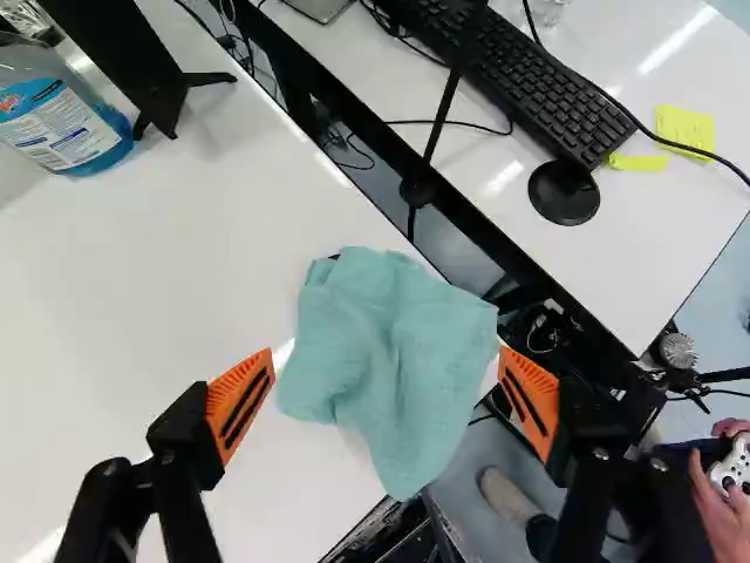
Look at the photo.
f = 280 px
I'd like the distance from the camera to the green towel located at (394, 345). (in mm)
It's 275 mm away.
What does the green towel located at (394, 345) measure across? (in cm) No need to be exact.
That'd be about 19 cm.
